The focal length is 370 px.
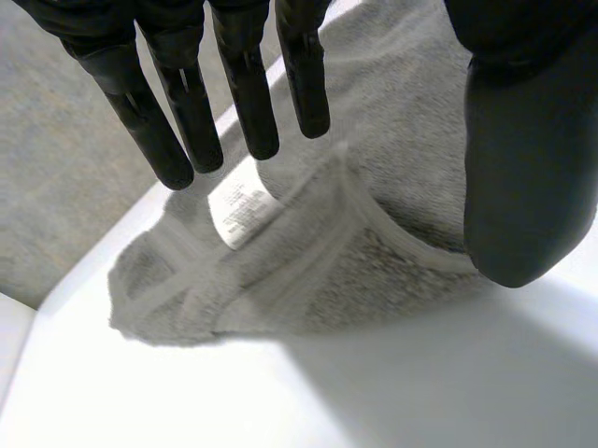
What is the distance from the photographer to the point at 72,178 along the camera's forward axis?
59.8cm

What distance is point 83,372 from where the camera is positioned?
0.32m

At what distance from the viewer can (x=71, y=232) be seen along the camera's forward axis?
0.62m

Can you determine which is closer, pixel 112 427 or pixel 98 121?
pixel 112 427

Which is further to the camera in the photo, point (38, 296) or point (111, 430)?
point (38, 296)

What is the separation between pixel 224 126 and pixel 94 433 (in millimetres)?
483

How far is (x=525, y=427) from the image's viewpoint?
0.12 meters

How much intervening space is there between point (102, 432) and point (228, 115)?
0.53 meters

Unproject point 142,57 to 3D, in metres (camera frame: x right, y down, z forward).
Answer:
(-0.257, -0.277, 0.593)

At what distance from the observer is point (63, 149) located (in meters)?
0.58

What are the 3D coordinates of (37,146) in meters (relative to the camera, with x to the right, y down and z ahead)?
(-0.407, -0.126, 0.565)

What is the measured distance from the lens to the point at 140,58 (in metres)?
0.59

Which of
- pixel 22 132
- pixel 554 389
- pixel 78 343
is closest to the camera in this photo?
pixel 554 389

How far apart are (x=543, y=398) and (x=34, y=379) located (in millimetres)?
476

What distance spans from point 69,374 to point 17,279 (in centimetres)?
36.9

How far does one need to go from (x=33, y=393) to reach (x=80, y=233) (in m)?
0.32

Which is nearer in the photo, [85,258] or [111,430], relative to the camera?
[111,430]

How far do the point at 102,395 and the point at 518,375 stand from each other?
27.8 centimetres

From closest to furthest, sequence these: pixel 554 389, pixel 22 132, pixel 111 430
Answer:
pixel 554 389, pixel 111 430, pixel 22 132

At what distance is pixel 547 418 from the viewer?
0.12 meters

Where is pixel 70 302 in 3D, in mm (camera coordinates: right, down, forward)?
(-314, 104, 498)

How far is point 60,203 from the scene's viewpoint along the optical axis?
0.60 metres

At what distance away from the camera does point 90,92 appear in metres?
0.58
